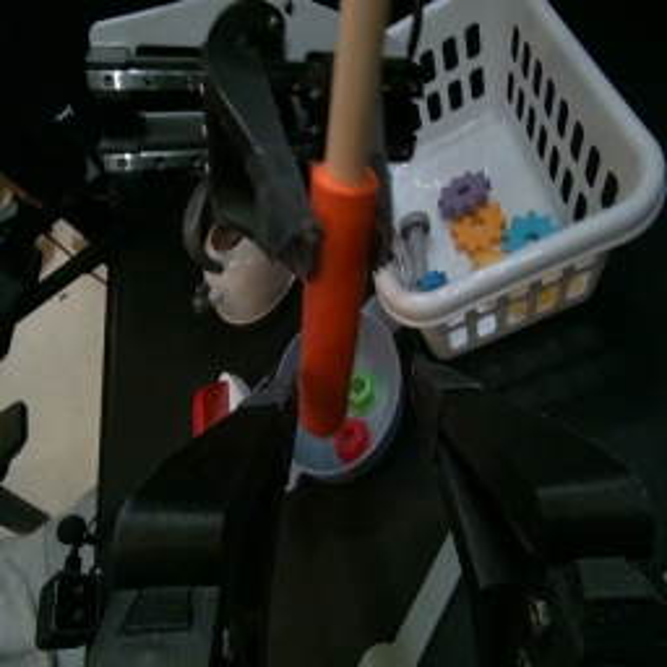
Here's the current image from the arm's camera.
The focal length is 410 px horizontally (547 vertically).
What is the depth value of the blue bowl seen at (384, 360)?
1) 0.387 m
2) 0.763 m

1)

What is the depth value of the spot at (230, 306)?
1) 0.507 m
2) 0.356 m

1)

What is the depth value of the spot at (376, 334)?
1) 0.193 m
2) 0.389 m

2)

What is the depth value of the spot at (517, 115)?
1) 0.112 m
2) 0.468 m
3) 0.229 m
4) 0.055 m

2)

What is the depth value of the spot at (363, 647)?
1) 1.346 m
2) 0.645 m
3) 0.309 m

3)

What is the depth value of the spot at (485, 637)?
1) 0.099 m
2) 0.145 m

1)

